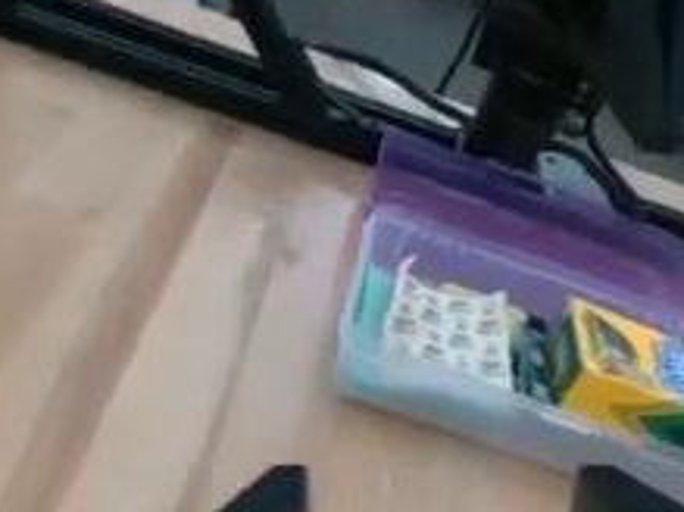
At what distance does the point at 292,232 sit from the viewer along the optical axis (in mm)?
575

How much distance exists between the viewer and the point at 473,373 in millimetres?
454

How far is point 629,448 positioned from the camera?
448 millimetres

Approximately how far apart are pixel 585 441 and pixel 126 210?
0.262 metres

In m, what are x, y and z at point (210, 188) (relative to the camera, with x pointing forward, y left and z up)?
(0.587, 0.075, 0.038)

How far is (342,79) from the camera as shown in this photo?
2.439 ft

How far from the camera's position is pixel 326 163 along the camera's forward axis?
66.6cm

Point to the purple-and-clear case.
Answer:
(541, 326)

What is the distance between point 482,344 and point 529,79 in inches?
9.68

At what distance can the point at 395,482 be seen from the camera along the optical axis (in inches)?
16.75

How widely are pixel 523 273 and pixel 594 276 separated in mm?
47

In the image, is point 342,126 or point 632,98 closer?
point 632,98

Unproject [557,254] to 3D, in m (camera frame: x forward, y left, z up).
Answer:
(0.573, -0.121, 0.000)

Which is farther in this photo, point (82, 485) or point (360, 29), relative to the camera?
point (360, 29)

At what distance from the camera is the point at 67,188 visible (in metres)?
0.536

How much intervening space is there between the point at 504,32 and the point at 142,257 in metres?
0.281

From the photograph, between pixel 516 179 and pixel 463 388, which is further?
pixel 516 179

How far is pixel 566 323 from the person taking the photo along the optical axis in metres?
0.500
